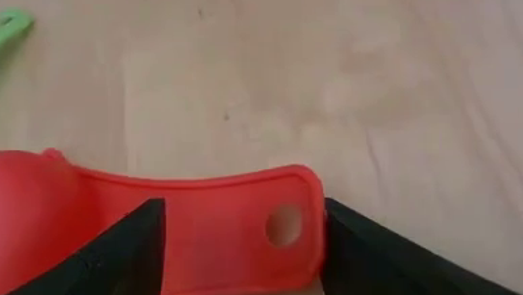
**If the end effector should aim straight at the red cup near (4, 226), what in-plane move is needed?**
62 mm left and 7 mm down

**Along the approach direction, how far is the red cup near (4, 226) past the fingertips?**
roughly 6 mm

